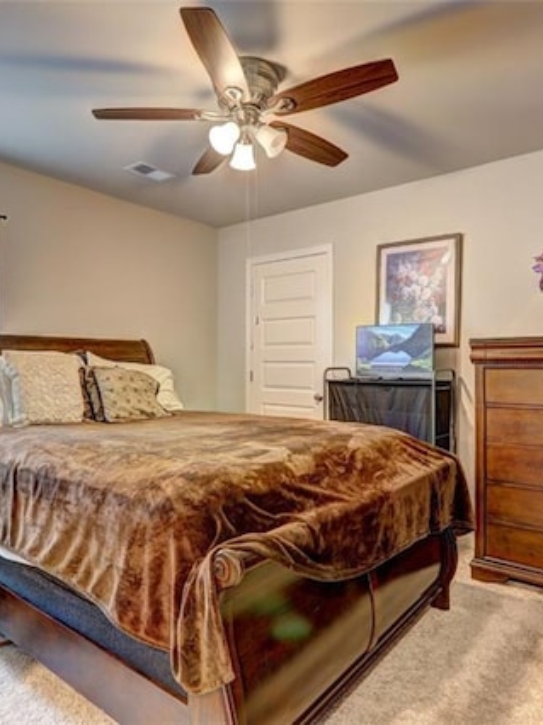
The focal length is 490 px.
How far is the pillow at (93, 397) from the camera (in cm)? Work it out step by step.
Opposite edges: (86, 366), (97, 421)
Actual span ≈ 35.9 cm
Apparent span = √((97 − 86)² + (421 − 366)²) = 56 px
Distance from the camera = focal length × actual span ÷ apparent span = 490 × 35.9 ÷ 56 = 314.1 cm
